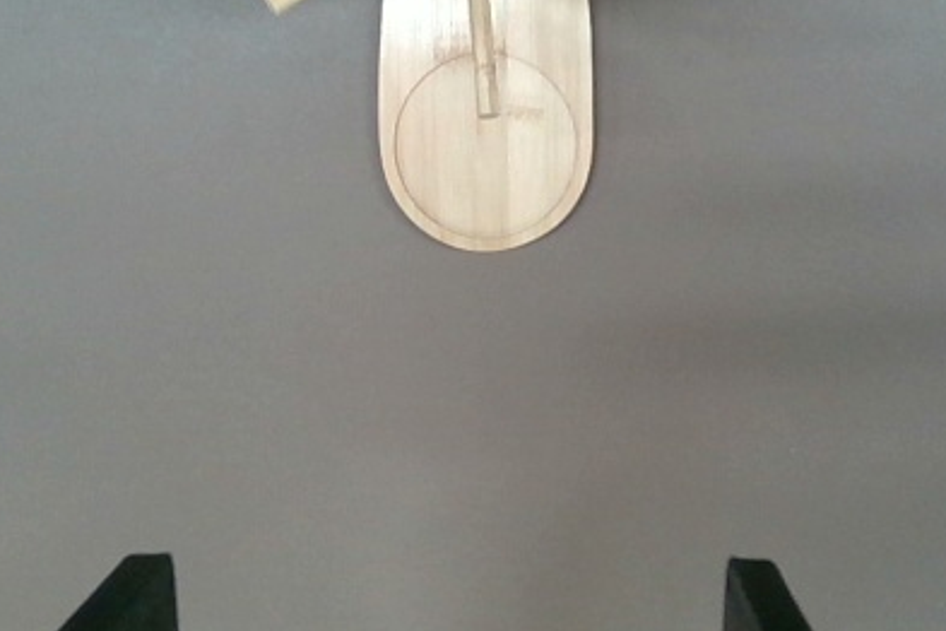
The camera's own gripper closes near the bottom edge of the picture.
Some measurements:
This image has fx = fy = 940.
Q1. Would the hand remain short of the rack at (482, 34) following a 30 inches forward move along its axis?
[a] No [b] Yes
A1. [a]

